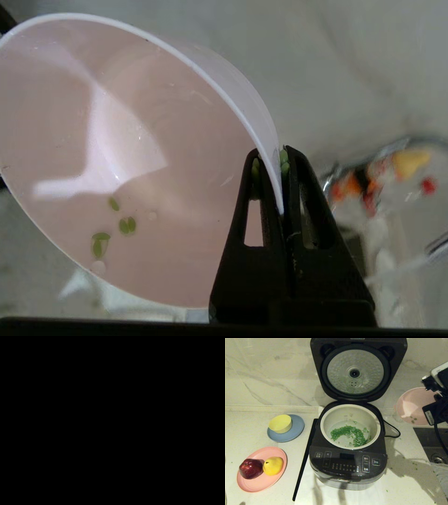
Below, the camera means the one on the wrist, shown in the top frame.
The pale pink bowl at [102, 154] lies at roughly 19.2cm from the camera.
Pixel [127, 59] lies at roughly 15.9cm from the camera.
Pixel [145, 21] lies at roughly 34.2cm from the camera.
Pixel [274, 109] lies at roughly 44.9cm from the camera.
